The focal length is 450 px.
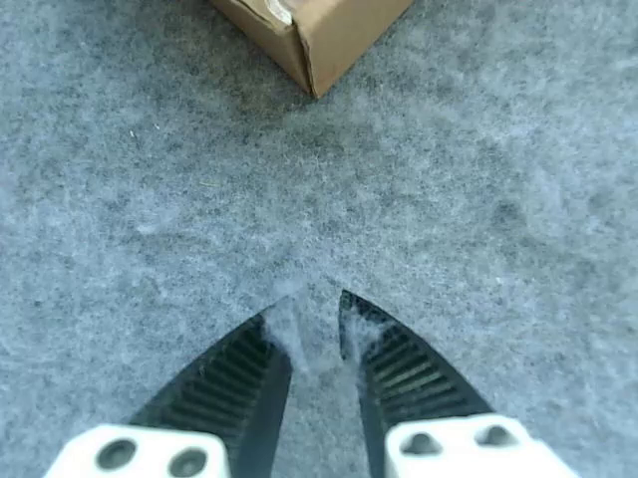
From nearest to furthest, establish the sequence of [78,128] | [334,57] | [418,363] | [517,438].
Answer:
[517,438] → [418,363] → [334,57] → [78,128]

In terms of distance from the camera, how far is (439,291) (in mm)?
132

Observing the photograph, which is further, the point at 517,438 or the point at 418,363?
the point at 418,363

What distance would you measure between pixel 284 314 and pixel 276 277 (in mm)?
19

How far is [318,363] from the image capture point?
0.440 ft

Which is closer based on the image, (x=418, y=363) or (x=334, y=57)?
(x=418, y=363)

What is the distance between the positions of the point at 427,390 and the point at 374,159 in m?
0.071

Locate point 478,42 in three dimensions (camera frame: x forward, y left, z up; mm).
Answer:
(137, -48, 59)

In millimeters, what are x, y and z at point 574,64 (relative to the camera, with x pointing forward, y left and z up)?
(133, -75, 51)

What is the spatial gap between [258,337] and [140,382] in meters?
0.051

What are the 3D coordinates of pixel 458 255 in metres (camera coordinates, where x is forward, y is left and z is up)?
(0.132, -0.041, -0.005)

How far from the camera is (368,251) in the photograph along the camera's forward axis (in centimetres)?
13.5

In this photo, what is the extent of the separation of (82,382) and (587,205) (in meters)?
0.161

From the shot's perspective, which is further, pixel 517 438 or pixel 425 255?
pixel 425 255

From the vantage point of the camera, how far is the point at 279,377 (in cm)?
10.7

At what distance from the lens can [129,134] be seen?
0.479 ft

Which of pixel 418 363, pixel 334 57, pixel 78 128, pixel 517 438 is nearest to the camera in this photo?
pixel 517 438

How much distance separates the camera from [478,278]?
13.1 cm

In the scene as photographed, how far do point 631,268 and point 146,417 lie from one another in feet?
0.428

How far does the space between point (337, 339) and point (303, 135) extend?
0.207ft

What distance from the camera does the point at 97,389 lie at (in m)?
0.140

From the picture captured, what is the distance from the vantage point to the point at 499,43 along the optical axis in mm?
136

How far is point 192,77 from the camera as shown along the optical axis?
0.476 ft
